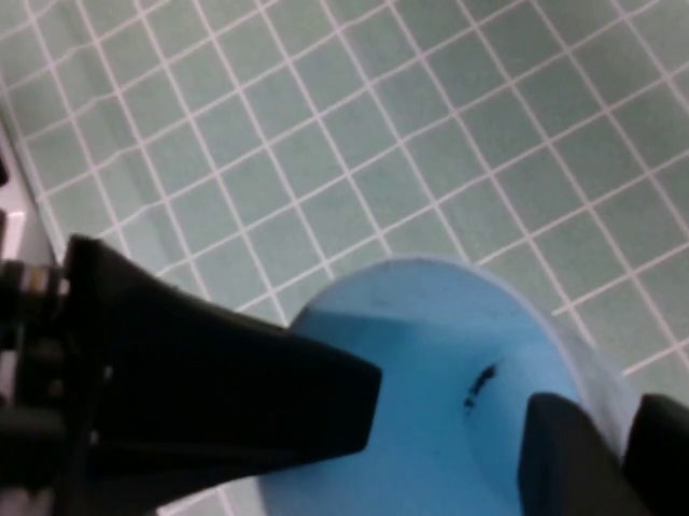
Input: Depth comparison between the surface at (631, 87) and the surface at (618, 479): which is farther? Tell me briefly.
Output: That would be the surface at (631, 87).
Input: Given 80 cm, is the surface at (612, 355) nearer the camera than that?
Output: yes
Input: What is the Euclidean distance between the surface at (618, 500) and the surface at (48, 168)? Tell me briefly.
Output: My estimate is 47.1 cm.
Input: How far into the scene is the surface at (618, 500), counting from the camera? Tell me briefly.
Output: Around 8.3 cm.
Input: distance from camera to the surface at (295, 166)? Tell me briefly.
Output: Roughly 44.0 cm from the viewpoint.
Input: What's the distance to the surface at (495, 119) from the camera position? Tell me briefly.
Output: Looks like 42.4 cm.
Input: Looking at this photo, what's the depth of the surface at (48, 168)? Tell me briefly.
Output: That's 47.1 cm.
